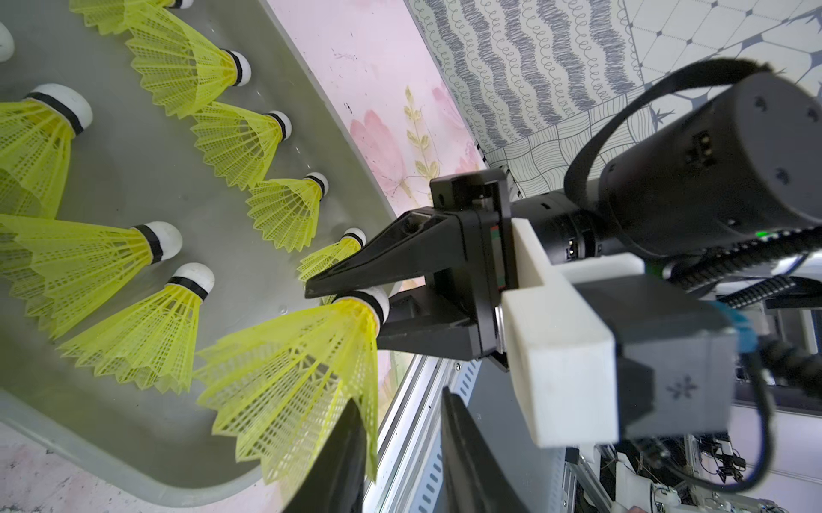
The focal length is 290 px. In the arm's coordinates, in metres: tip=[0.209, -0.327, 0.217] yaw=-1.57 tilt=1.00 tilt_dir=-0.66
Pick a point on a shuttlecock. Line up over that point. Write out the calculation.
Shuttlecock: pixel (67, 264)
Spot straight below the gripper: (237, 364)
Gap right in the picture ~ -0.099 m
Gap up in the picture ~ 0.057 m
Picture right, in the arm's axes = (cos(yaw), sin(yaw)) = (cos(-1.57), sin(-1.57)) = (0.001, -1.000)
Picture up, in the arm's axes = (-sin(yaw), cos(yaw)) = (1.000, 0.001)
Move = gap right * picture right + gap up * picture up = -0.099 * (0.001, -1.000) + 0.057 * (1.000, 0.001) = (0.057, 0.099) m
Goal = tip + move = (0.209, -0.327) + (0.057, 0.099) = (0.266, -0.228) m
Distance to move = sqrt(0.057**2 + 0.099**2) = 0.114 m
Lined up already (within 0.02 m)? 0.114 >= 0.02, so no
